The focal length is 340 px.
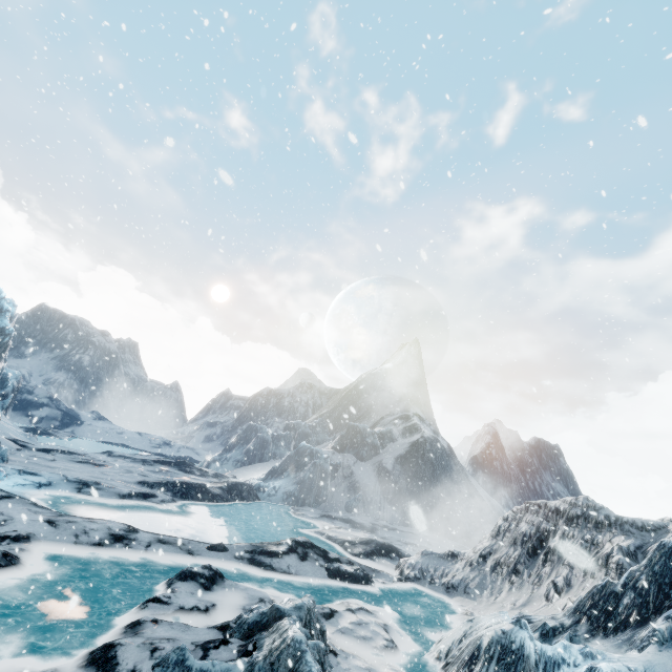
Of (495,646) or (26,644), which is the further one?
(495,646)

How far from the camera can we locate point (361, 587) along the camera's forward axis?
1299 centimetres

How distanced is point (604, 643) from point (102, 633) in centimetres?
1201

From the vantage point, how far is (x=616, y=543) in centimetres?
1337

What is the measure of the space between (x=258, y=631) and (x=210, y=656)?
3.59ft

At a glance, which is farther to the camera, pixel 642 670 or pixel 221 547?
pixel 221 547

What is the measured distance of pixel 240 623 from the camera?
6.65 m

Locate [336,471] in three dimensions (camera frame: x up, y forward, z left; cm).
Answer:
(-1550, 3831, -6)

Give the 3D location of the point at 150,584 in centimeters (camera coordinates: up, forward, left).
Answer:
(-707, 957, 528)

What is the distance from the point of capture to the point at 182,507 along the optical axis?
1984 centimetres

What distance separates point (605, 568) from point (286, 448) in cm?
4203

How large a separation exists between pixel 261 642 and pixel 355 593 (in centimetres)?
809

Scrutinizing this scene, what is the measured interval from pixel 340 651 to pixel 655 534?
45.7 feet

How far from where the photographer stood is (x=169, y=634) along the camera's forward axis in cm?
643

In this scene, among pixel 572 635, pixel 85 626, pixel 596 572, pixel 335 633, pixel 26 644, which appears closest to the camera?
pixel 26 644

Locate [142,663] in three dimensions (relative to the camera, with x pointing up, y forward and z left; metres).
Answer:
(-5.24, 5.38, 3.10)

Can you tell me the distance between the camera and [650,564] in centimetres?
996

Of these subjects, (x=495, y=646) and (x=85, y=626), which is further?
(x=495, y=646)

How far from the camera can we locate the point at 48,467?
67.7 ft

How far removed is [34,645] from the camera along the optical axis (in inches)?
241

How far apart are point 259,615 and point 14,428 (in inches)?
1371

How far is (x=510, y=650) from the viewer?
7426mm

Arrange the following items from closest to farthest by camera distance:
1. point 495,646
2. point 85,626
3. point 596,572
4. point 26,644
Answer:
point 26,644 < point 85,626 < point 495,646 < point 596,572
